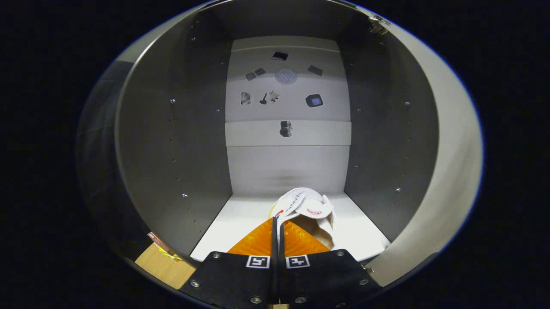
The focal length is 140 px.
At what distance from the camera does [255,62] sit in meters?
0.315

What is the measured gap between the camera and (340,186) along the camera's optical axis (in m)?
0.397

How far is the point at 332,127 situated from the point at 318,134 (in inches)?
1.88

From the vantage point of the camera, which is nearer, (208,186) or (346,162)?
(208,186)

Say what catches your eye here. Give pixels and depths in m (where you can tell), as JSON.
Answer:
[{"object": "cabinet floor", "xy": [232, 227], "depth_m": 0.244}, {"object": "open shoe cabinet", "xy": [172, 141], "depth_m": 0.160}, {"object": "white shoe", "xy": [307, 208]}, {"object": "pale open door", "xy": [447, 171]}, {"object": "door hinge", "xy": [377, 25]}, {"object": "pale back panel", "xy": [288, 163], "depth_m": 0.382}]

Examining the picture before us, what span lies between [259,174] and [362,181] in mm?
278

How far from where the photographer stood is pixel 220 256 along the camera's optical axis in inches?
2.40

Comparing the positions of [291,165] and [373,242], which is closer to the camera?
[373,242]

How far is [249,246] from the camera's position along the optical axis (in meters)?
0.085

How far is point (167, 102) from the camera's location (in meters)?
0.135

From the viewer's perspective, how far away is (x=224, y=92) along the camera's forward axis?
325mm

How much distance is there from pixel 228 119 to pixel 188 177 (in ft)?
0.734

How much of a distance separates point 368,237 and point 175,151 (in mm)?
373

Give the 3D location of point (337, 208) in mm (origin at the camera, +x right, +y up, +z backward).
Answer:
(145, -138, -308)

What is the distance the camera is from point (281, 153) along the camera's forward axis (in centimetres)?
37.6

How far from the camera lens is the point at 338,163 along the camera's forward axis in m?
0.379

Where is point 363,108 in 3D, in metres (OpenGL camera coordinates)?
(0.206, 0.144, -0.277)

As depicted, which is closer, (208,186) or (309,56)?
(208,186)
